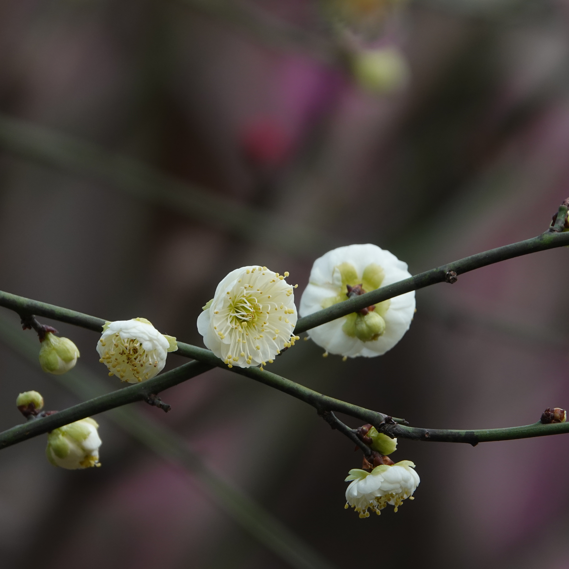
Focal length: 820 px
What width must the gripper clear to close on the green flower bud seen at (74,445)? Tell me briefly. Close to 0.4 inches.
